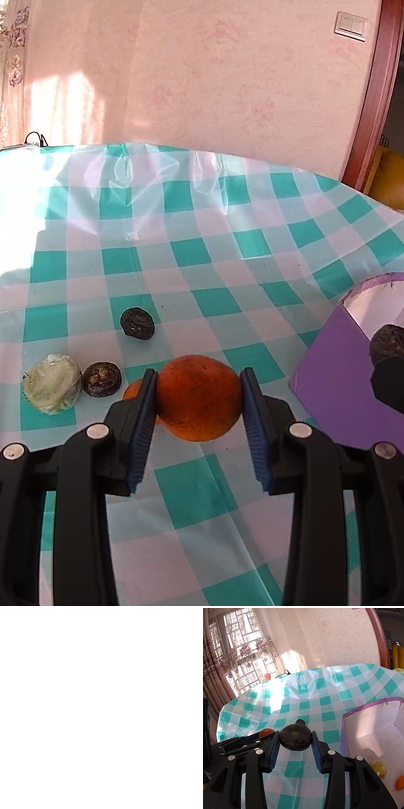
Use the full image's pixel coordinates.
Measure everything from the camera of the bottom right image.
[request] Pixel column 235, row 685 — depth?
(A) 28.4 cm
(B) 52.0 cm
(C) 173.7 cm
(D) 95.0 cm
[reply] D
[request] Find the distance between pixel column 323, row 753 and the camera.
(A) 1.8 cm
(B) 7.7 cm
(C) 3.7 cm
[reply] B
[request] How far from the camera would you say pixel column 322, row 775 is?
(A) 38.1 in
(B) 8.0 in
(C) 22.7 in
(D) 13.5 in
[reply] B
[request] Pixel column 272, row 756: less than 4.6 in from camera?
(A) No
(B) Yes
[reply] B
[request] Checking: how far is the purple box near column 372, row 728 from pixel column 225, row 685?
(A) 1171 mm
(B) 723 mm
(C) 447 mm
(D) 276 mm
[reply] A
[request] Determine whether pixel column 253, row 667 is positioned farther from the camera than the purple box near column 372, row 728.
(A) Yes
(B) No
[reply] A
